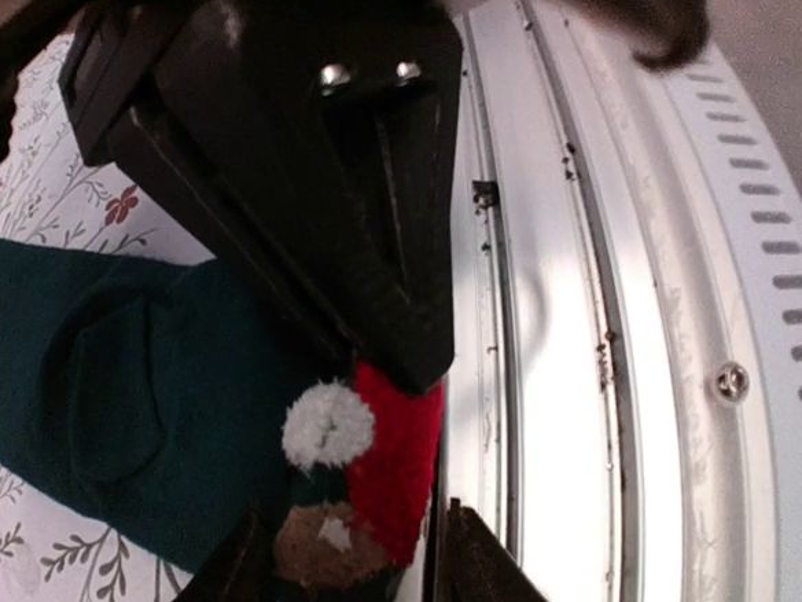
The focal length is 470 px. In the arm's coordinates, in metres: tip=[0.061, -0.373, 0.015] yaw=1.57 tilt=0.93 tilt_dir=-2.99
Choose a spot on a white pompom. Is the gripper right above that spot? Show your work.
White pompom: pixel (330, 424)
Where the gripper would land: (359, 527)
Offset right in the image: about -0.001 m
Offset up in the image: about 0.020 m
Image right, in the arm's axes = (cos(yaw), sin(yaw)) = (cos(1.57), sin(1.57)) = (0.001, 1.000)
Image up, in the arm's axes = (-sin(yaw), cos(yaw)) = (-1.000, 0.001)
Move = offset right * image right + offset up * image up = -0.001 * (0.001, 1.000) + 0.020 * (-1.000, 0.001) = (-0.020, -0.001) m
Target = tip + move = (0.061, -0.373) + (-0.020, -0.001) = (0.041, -0.374) m
Distance to move = sqrt((-0.020)^2 + (-0.001)^2) = 0.02002 m
Lined up (within 0.02 m)? 0.02002 >= 0.02, so no
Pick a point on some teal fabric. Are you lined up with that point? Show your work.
Teal fabric: pixel (132, 385)
Where the gripper would land: (359, 527)
Offset right in the image: about -0.066 m
Offset up in the image: about 0.035 m
Image right, in the arm's axes = (cos(yaw), sin(yaw)) = (cos(1.57), sin(1.57)) = (0.001, 1.000)
Image up, in the arm's axes = (-sin(yaw), cos(yaw)) = (-1.000, 0.001)
Move = offset right * image right + offset up * image up = -0.066 * (0.001, 1.000) + 0.035 * (-1.000, 0.001) = (-0.035, -0.066) m
Target = tip + move = (0.061, -0.373) + (-0.035, -0.066) = (0.026, -0.439) m
Distance to move = sqrt((-0.035)^2 + (-0.066)^2) = 0.075 m
Lined up (within 0.02 m)? 0.075 >= 0.02, so no
